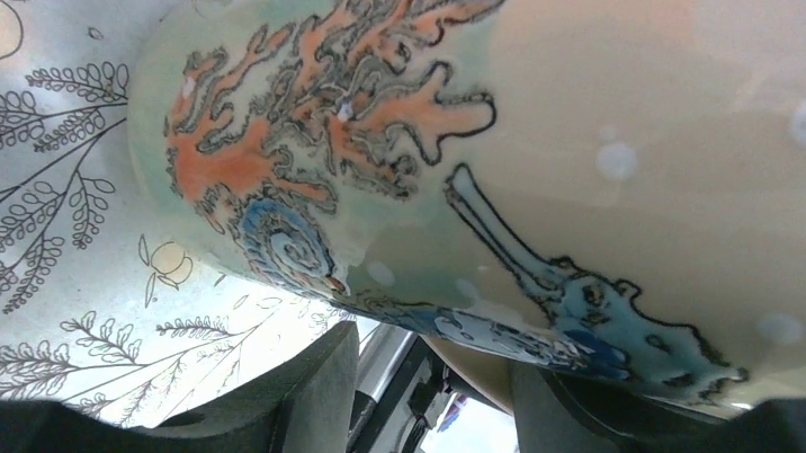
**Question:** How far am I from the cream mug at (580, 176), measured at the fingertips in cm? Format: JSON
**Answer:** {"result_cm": 9.7}

